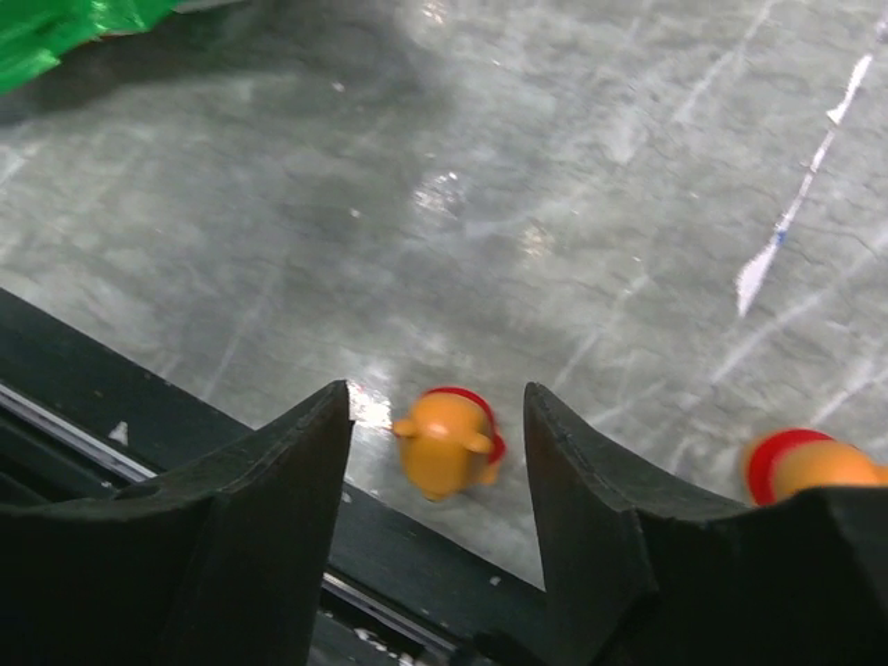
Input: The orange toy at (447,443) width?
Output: About 0.026 m.
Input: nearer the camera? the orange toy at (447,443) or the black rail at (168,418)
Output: The orange toy.
